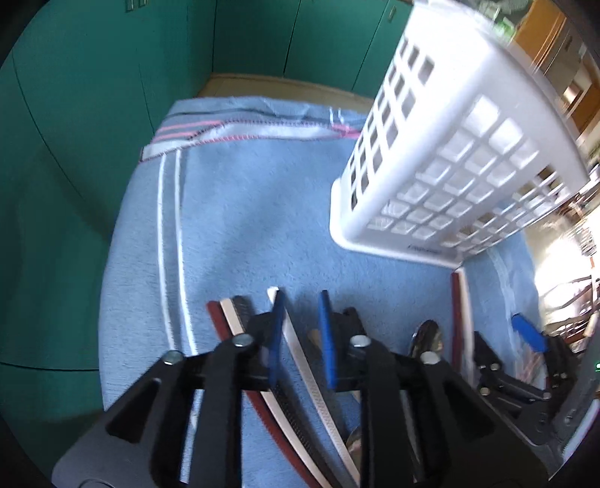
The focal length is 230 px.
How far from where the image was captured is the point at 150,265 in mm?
131

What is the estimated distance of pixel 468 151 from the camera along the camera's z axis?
0.08 metres

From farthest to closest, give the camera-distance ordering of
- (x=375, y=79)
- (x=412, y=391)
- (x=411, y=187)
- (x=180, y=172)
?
(x=375, y=79) > (x=180, y=172) > (x=411, y=187) > (x=412, y=391)

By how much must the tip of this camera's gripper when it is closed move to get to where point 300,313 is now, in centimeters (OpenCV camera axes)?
(0.1, 1.4, 1.3)

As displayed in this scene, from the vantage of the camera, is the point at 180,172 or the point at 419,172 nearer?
the point at 419,172

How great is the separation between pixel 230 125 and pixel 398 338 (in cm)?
23.5

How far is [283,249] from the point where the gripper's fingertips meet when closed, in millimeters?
41

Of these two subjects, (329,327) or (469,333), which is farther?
(469,333)

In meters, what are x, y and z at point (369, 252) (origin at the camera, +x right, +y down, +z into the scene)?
(0.053, 0.011, 0.172)

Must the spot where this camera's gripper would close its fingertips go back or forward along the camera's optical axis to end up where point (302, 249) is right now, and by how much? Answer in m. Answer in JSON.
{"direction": "forward", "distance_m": 0.032}

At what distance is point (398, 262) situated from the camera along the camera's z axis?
178 mm

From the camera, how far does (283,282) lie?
0.491 ft

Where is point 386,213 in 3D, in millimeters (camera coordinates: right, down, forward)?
(53, -15, 134)

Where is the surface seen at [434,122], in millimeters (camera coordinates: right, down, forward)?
(53, -45, 71)

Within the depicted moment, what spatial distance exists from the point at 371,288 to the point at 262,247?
0.277 feet

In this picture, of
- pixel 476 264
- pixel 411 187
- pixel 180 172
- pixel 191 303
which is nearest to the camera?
pixel 411 187

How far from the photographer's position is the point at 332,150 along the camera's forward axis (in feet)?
0.68

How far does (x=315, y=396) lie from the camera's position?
0.387ft

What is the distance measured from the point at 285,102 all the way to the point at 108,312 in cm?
26.4

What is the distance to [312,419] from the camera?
0.11 m

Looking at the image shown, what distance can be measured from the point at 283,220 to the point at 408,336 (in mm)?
130

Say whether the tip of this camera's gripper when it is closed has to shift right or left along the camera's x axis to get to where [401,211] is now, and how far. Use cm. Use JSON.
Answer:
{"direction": "right", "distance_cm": 6.2}

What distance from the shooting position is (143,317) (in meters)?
0.12

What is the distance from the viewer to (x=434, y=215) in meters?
0.13

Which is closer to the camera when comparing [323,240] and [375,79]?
[323,240]

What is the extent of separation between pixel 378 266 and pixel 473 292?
4.73 inches

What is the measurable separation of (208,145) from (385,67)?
53.41 inches
